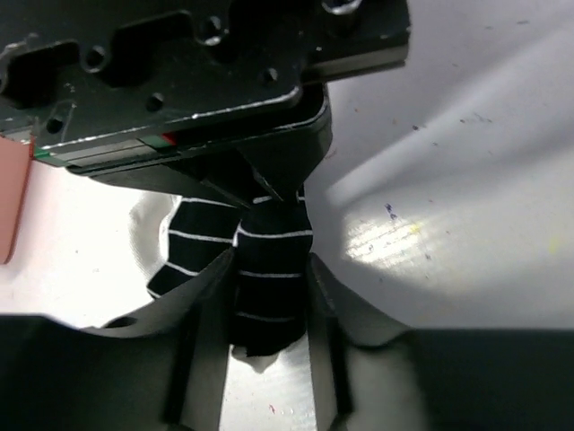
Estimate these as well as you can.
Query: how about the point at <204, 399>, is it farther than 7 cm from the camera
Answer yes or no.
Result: yes
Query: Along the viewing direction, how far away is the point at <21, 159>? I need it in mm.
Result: 314 mm
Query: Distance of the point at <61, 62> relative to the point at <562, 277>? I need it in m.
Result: 0.142 m
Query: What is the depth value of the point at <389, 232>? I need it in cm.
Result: 13.8 cm
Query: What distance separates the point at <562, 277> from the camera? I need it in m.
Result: 0.107 m
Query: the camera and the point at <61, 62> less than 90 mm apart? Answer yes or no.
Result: yes
